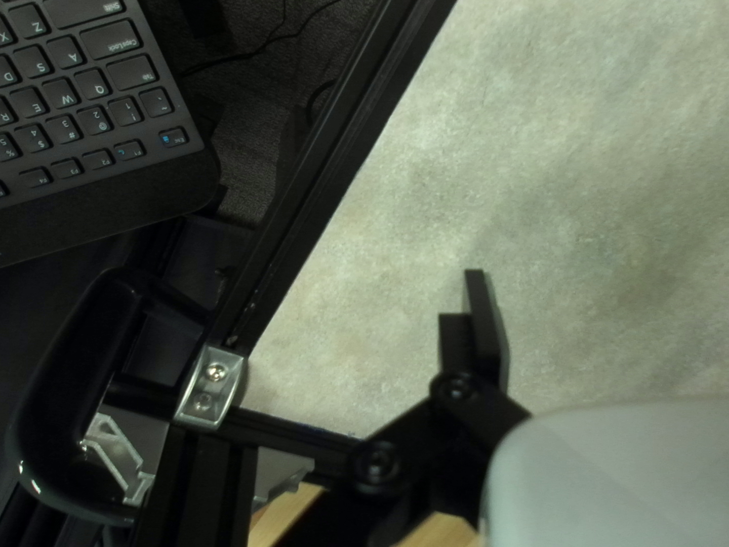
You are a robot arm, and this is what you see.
For a 0.8 cm opening, is the metal bracket at (208,390) narrow enough? Return a boolean.
Answer:
False
Pick the nearer of the dark keyboard at (60,107) and the metal bracket at (208,390). Answer in a sentence.
Answer:
The metal bracket is nearer.
Give me the longest visible dimension of the metal bracket at (208,390). (Unit: cm) Round it. Tell me briefly.
Answer:
Roughly 3 cm at its longest.
How far is the black handle at (70,483) from me, looking through this camera? (Unit: cm) Round it. Tell me briefly.
Answer:
Approximately 24 cm.
